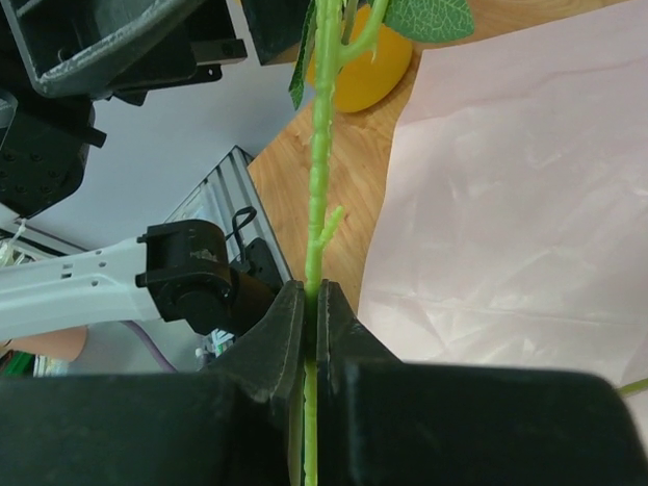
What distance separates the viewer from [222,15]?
202 millimetres

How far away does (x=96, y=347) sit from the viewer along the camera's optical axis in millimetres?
711

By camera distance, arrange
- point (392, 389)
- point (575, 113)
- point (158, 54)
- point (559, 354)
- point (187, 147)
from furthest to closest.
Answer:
point (187, 147)
point (575, 113)
point (559, 354)
point (158, 54)
point (392, 389)

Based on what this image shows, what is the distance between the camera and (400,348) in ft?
1.192

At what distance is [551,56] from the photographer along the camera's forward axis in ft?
1.274

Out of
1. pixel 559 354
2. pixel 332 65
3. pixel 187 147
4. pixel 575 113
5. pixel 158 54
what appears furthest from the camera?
pixel 187 147

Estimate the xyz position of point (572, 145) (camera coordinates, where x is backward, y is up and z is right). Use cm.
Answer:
(-34.5, 7.5, 19.1)

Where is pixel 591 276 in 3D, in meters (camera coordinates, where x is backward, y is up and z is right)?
(-0.300, -0.022, 0.178)

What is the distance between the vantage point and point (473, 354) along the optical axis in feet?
1.075

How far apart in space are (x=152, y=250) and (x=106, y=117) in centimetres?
31.0

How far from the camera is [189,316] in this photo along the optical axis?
1.274ft

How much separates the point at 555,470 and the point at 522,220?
13.50 inches

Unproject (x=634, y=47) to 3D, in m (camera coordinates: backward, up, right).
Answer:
(-0.347, 0.152, 0.241)

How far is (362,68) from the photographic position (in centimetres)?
47.6

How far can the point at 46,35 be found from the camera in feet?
0.453

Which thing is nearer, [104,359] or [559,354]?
[559,354]

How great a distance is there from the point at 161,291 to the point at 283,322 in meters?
0.291

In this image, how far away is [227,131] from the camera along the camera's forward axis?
2.199ft

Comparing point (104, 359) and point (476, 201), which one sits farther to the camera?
point (104, 359)

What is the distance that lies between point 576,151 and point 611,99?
0.158 ft

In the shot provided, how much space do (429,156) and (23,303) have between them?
0.363 meters

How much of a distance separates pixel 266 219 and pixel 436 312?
0.275 meters

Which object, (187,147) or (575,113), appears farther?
(187,147)
